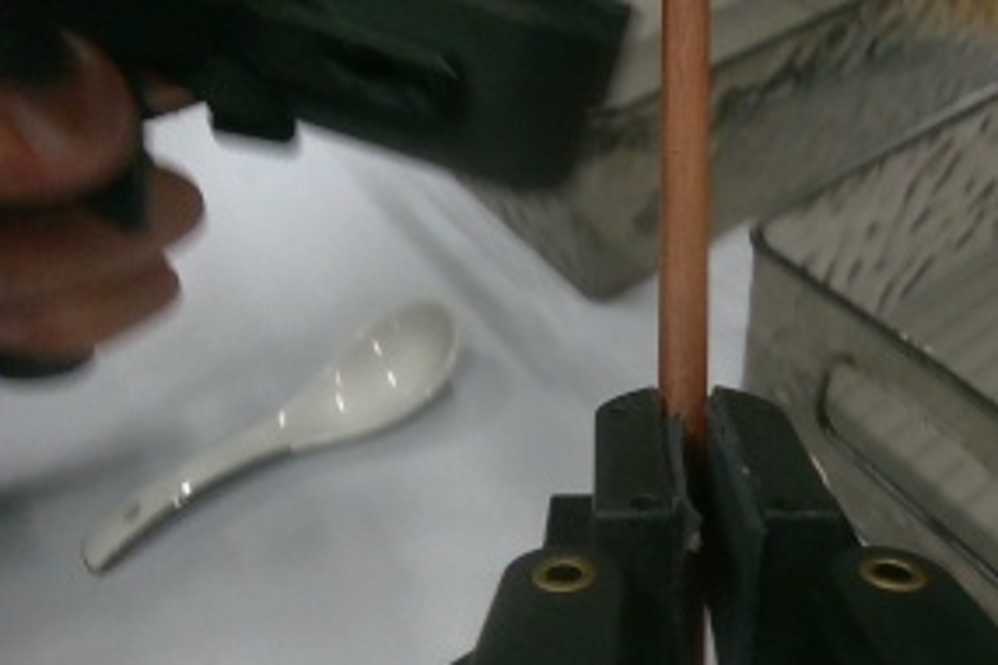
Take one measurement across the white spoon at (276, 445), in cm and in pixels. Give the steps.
True size ~ 13.3 cm
Opposite edges: (89, 570), (453, 327)
Apparent size = sqrt((453 - 89)**2 + (570 - 327)**2) = 438 px
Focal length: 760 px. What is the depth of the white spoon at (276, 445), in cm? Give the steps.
Distance from the camera = focal length * true size / apparent size = 760 * 13.3 / 438 = 23.1 cm
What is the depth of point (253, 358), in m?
0.284
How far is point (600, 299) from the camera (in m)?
0.288
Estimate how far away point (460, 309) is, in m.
0.292
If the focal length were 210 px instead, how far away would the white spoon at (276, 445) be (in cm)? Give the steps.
Distance from the camera = focal length * true size / apparent size = 210 * 13.3 / 438 = 6.4 cm
